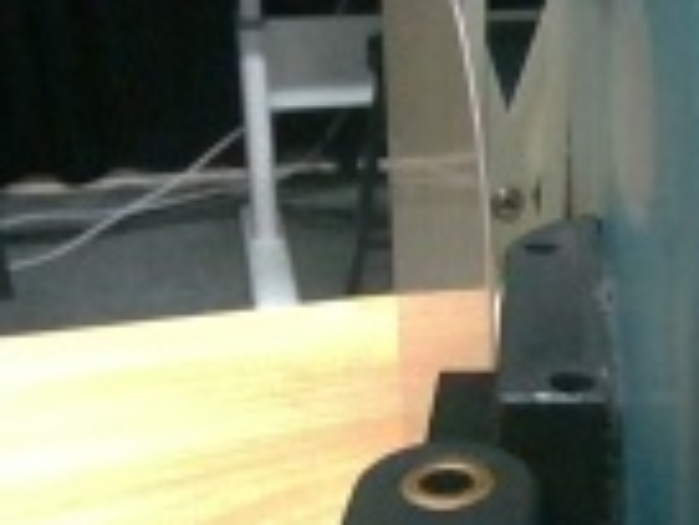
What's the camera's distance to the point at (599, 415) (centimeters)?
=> Approximately 8.2 centimeters.
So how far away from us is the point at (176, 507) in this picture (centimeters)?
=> I'd say 33.7 centimeters.
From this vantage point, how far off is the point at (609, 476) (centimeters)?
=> The point at (609, 476) sits about 8.3 centimeters away.
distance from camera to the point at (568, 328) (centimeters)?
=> 9.3 centimeters, roughly.
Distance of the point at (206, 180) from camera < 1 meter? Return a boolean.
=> False
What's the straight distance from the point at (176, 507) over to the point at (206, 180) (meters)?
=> approx 1.810 meters
